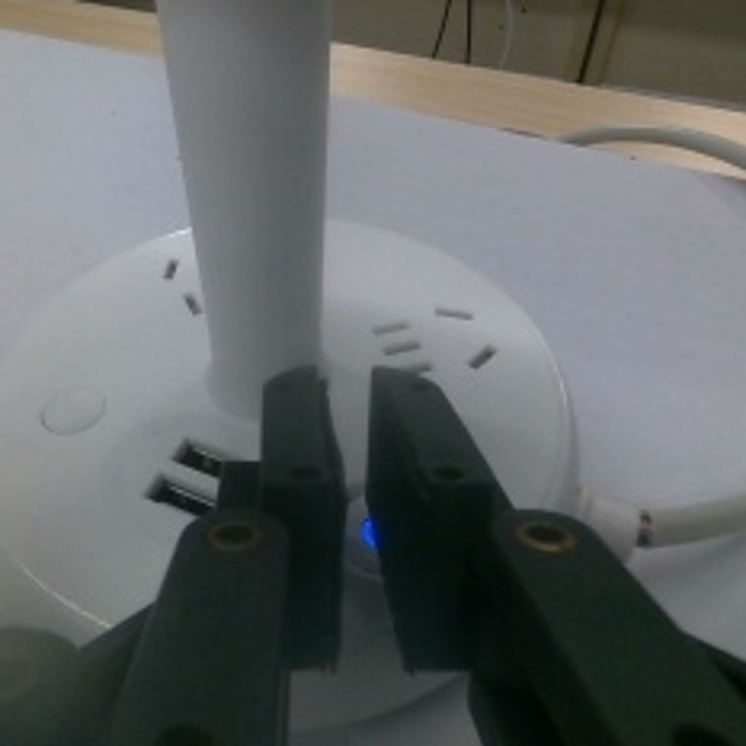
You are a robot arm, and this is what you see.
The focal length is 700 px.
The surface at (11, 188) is 0.0in above the table.
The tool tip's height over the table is 1.6in.
